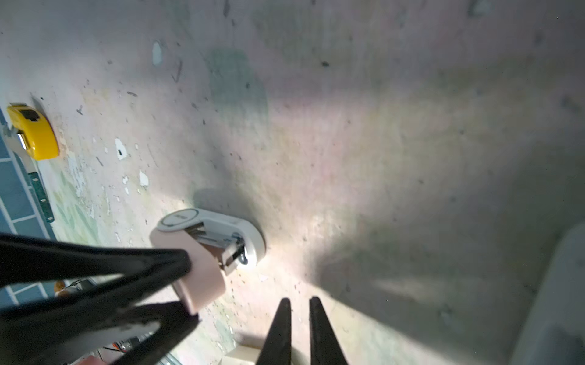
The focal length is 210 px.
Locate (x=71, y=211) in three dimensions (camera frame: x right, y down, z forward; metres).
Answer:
(-0.362, 0.031, 0.329)

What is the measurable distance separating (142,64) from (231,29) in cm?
7.8

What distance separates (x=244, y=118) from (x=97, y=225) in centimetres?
30.8

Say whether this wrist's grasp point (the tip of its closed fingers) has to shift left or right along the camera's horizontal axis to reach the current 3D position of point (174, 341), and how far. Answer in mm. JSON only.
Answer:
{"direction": "left", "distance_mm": 46}

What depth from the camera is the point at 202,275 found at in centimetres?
8.7

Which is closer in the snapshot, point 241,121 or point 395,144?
point 395,144

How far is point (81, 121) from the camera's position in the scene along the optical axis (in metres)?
0.203

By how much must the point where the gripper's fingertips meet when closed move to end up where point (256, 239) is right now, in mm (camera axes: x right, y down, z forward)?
(-21, -25, 19)

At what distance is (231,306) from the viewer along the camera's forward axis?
153 mm

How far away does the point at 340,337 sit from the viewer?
0.106 meters

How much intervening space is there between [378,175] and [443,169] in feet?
0.063

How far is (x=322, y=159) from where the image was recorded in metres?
0.084

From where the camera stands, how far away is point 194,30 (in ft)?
0.328

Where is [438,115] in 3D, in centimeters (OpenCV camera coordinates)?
(4.2, -2.1, 6.2)

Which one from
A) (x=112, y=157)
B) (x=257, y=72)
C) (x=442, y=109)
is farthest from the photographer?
(x=112, y=157)

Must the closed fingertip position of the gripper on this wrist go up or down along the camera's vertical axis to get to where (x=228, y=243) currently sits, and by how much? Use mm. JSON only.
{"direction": "up", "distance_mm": 24}

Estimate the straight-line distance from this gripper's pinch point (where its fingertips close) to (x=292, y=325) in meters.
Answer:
0.035

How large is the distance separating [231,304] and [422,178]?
14.9cm

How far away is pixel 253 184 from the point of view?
0.108 m

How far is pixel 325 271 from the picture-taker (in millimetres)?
100

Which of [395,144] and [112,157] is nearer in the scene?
[395,144]

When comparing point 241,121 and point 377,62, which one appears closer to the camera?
point 377,62

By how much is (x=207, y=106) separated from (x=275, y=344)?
10.7 cm

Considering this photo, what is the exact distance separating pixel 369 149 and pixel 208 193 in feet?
0.330

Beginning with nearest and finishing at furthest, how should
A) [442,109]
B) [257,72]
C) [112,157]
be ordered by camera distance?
[442,109], [257,72], [112,157]

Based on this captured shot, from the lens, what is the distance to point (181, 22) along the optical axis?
0.103m

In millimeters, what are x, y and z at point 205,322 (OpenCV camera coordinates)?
(-82, 110, 184)
